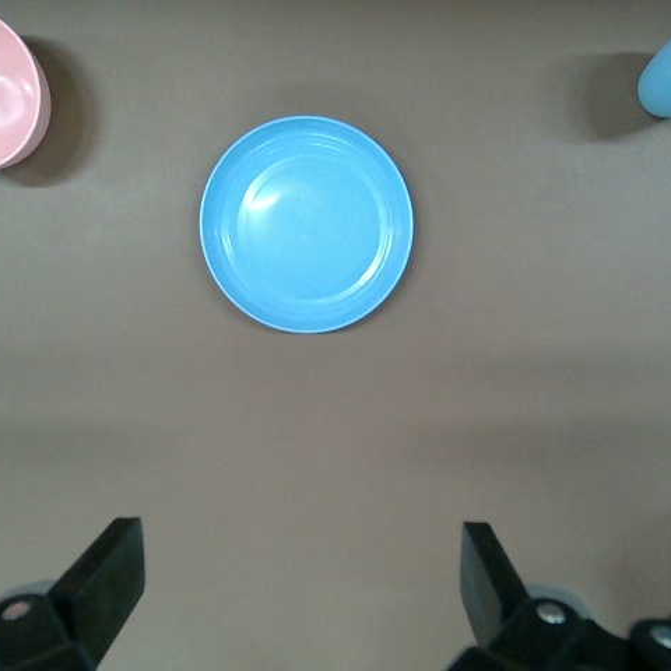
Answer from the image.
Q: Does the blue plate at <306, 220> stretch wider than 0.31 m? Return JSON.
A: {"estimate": false}
